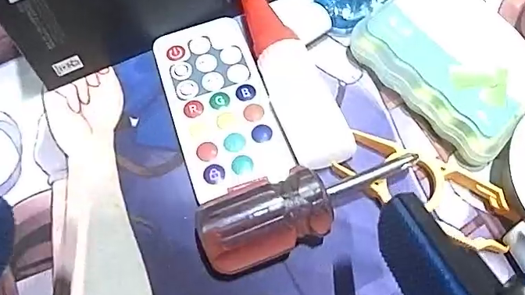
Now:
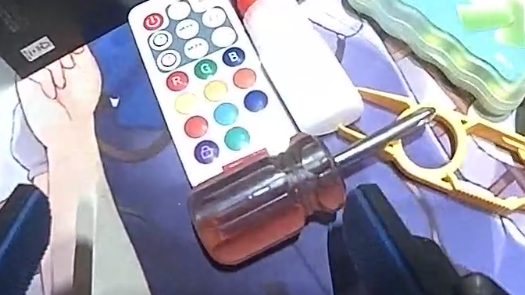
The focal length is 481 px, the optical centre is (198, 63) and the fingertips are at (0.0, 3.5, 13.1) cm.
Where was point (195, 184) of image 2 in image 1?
[202, 202]
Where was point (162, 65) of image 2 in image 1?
[180, 93]
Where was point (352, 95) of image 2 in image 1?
[347, 137]
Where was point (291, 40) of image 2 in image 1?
[298, 84]
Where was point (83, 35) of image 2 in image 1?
[109, 57]
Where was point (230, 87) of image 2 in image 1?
[240, 119]
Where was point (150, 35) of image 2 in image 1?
[172, 65]
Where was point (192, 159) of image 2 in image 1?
[201, 179]
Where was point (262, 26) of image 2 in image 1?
[273, 68]
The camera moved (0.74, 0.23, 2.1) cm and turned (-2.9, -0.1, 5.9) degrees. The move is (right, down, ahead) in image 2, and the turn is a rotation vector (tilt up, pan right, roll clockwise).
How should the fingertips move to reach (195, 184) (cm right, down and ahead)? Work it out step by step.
Match in image 1: (202, 202)
Lens distortion: small
Corrected for the turn = (202, 202) rotated by (2.9, 0.1, -5.9) degrees = (216, 175)
Shift in x = 216 - 195 = 21 px
Pixels from centre = 216 - 198 = 18 px
Depth = (focal length × move right - pixels from centre × move ahead) / shift = (481 × 0.74 - 18 × 2.1) / 21 = (355.94 - 37.8) / 21 = 318.14 / 21 = 15.1 cm
Right of the camera = (x - centre x) × depth / focal length = (195 - 198) × 15.1 / 481 = -0.1 cm
Down from the camera = (y - centre y) × depth / focal length = (184 - 63) × 15.1 / 481 = 3.8 cm
From the fingertips = (right, down, depth) - fingertips = (-0.1, 3.8, 15.1) - (0.0, 3.5, 13.1) = (-0.1, 0.3, 2.0) cm
Between the fingers? no
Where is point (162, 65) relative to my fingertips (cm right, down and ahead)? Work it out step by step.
Match in image 1: (180, 93)
Lens distortion: small
Corrected for the turn = (180, 93) rotated by (2.9, 0.1, -5.9) degrees = (183, 70)
Shift in x = 183 - 162 = 21 px
Pixels from centre = 183 - 198 = -15 px
Depth = (focal length × move right - pixels from centre × move ahead) / shift = (481 × 0.74 - (-15) × 2.1) / 21 = (355.94 - (-31.5)) / 21 = 387.44 / 21 = 18.4 cm
Right of the camera = (x - centre x) × depth / focal length = (162 - 198) × 18.4 / 481 = -1.4 cm
Down from the camera = (y - centre y) × depth / focal length = (65 - 63) × 18.4 / 481 = 0.1 cm
From the fingertips = (right, down, depth) - fingertips = (-1.4, 0.1, 18.4) - (0.0, 3.5, 13.1) = (-1.4, -3.4, 5.3) cm
Between the fingers? no
